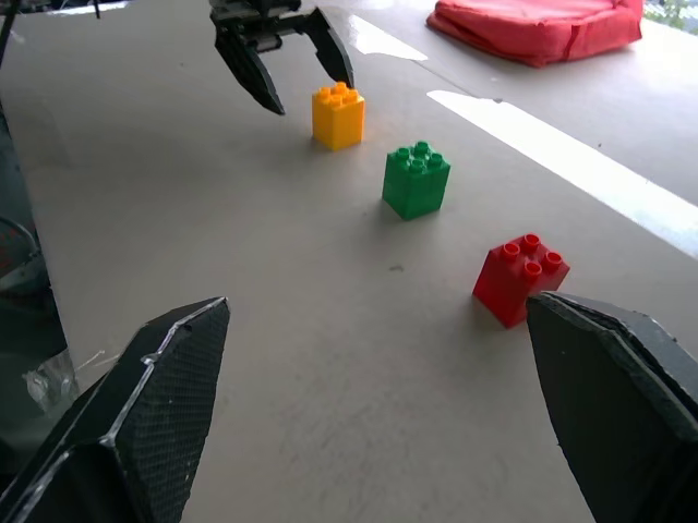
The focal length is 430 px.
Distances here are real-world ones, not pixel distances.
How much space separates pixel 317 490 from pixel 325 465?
0.035 ft

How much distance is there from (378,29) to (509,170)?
1.039ft

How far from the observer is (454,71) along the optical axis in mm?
476

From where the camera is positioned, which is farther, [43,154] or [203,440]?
[43,154]

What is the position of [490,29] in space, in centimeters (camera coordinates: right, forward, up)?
(17.7, 50.5, 27.7)

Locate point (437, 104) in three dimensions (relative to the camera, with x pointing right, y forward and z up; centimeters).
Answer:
(9.5, 42.2, 15.7)

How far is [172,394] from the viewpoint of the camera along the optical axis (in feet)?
0.232

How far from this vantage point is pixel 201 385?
0.083 m

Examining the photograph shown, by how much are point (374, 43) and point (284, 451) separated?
0.491m

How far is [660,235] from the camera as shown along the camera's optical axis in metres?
0.299

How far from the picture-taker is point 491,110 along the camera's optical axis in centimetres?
41.8

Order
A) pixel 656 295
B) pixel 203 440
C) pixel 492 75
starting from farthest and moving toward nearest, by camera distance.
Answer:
1. pixel 492 75
2. pixel 656 295
3. pixel 203 440

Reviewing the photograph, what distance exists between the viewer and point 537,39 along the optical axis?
47.6cm

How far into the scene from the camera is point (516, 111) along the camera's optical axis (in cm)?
42.0

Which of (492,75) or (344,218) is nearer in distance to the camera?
(344,218)

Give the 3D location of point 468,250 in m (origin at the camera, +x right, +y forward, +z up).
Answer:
(0.083, 0.283, 0.008)

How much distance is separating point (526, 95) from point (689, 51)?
30.0cm

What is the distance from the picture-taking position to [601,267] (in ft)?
0.901

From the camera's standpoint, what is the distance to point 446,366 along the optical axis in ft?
0.729

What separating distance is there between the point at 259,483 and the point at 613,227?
0.287m

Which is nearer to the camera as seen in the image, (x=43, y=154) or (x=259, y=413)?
(x=259, y=413)

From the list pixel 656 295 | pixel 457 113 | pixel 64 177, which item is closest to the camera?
pixel 656 295

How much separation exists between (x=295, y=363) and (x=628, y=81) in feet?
1.676
